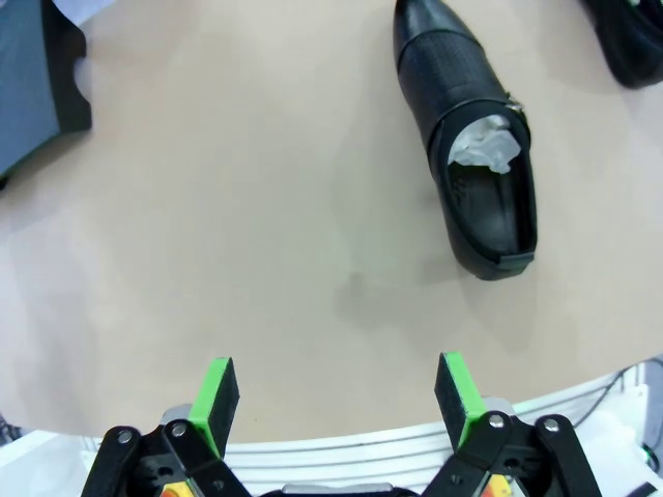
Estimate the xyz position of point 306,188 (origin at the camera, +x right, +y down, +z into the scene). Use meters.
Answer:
(-0.024, -0.063, 0.348)

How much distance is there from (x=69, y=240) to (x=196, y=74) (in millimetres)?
264

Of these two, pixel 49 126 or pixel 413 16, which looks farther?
pixel 49 126

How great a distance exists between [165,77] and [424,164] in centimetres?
30.0

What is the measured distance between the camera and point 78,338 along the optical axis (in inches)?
16.21

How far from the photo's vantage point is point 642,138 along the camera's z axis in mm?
284

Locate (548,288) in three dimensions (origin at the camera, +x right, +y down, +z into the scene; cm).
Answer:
(20.5, 3.0, 31.6)

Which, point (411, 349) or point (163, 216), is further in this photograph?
point (163, 216)

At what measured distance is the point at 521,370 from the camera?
1.064ft

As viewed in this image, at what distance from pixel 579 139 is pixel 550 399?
34.7 centimetres

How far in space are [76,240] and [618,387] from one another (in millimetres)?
779

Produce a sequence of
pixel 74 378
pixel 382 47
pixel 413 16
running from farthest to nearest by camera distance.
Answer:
pixel 74 378, pixel 382 47, pixel 413 16

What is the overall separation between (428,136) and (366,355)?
20.6cm

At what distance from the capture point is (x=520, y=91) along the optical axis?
30.6cm

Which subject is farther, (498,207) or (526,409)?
(526,409)

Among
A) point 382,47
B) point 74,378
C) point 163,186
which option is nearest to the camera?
point 382,47

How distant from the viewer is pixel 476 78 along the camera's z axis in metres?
0.25

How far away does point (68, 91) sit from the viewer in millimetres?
346

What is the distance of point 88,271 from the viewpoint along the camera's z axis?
0.40 meters

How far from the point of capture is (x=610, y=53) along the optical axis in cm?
27.2

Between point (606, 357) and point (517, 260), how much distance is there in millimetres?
203

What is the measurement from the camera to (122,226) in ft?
1.26

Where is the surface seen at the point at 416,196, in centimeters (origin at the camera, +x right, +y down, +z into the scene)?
(7.7, -5.4, 33.1)
